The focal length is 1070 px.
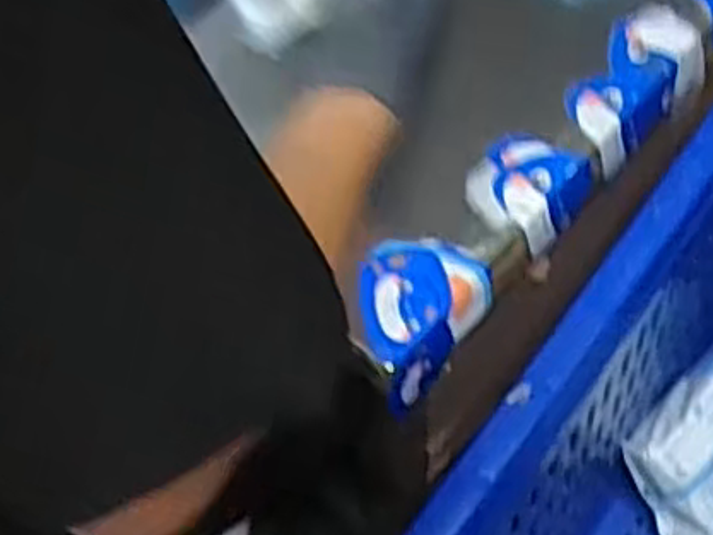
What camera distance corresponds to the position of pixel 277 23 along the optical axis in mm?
556

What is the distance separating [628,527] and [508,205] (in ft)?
1.229

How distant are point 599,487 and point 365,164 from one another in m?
0.432

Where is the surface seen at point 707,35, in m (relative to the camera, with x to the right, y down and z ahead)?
(0.214, -0.142, 0.645)

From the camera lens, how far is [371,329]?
56.2 centimetres

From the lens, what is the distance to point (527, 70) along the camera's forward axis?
2.226 feet

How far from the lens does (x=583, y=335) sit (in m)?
0.559

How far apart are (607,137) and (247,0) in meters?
0.223

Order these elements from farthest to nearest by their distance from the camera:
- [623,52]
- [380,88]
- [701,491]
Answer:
[701,491], [623,52], [380,88]

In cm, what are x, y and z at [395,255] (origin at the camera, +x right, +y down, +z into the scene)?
(2.2, -0.7, 58.2)

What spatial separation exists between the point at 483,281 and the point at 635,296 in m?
0.085

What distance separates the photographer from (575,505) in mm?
847

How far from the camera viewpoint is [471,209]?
60.3cm

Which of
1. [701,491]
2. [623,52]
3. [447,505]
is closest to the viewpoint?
[447,505]

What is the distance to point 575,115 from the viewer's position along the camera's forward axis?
2.038 feet

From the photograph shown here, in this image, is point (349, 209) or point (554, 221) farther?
point (554, 221)

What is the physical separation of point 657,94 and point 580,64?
0.239 ft

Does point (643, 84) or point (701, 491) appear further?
point (701, 491)

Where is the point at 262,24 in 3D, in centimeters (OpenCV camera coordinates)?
(-4.9, -12.6, 55.6)

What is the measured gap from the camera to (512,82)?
67.6 cm

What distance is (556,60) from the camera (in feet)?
2.253

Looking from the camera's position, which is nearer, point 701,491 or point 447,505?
point 447,505

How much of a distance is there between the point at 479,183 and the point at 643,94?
118 mm
